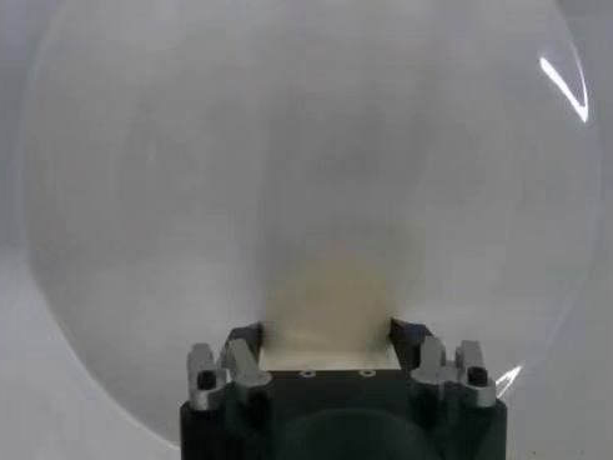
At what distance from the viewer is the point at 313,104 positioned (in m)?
0.224

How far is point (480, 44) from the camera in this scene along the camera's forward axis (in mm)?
231

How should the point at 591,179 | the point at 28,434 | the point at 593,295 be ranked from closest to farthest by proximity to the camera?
the point at 28,434
the point at 591,179
the point at 593,295

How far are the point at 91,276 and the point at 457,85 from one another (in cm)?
22.2

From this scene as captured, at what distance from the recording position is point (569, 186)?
0.815ft

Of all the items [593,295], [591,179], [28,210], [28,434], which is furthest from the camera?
[593,295]

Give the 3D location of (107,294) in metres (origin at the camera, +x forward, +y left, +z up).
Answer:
(0.204, 0.099, -0.032)

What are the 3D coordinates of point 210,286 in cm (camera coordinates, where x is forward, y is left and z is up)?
(22.1, 5.2, -3.1)

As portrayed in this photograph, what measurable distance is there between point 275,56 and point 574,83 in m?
0.171

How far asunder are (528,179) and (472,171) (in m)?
0.036

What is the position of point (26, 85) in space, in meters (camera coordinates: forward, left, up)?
(0.200, 0.136, 0.070)

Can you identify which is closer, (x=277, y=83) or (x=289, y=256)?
(x=277, y=83)

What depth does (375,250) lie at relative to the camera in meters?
0.243

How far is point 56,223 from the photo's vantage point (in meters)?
0.193

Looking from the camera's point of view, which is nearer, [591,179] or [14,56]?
[14,56]

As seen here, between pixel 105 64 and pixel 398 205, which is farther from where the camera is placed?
pixel 398 205

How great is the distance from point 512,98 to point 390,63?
0.076 meters

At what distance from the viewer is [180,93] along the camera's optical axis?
207 millimetres

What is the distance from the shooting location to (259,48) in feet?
0.699

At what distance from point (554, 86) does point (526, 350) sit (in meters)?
0.164

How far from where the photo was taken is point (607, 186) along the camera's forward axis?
0.274 metres

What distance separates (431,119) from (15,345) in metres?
0.256

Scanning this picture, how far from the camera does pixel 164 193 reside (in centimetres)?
21.0
